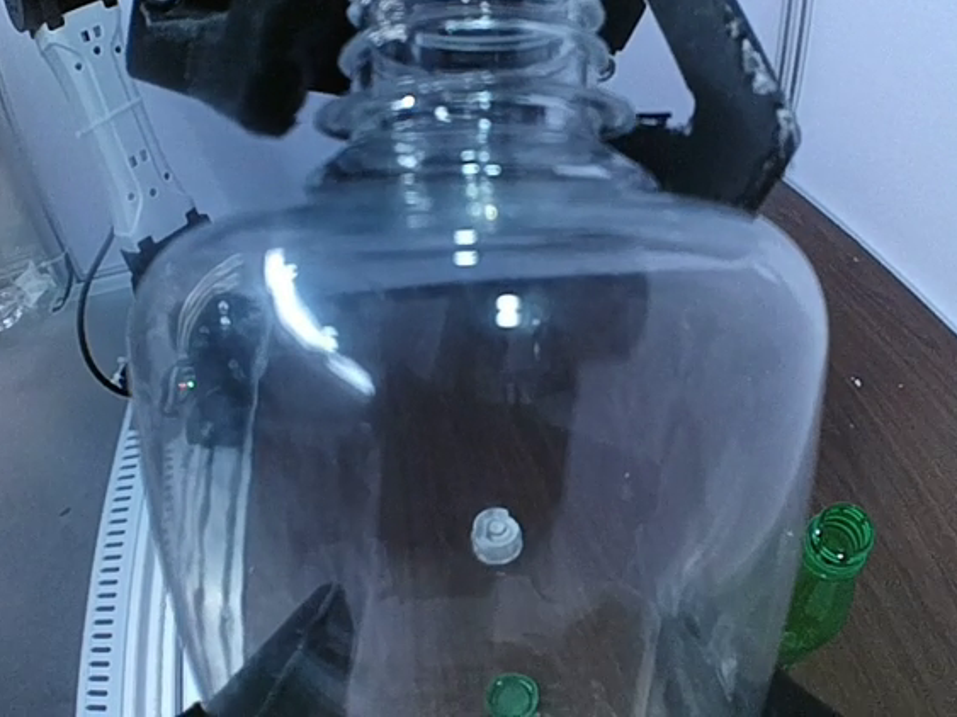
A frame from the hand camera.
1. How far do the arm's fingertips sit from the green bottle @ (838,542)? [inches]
7.0 inches
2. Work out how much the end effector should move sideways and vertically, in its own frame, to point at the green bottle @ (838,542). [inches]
right by 5.5 inches / down by 3.1 inches
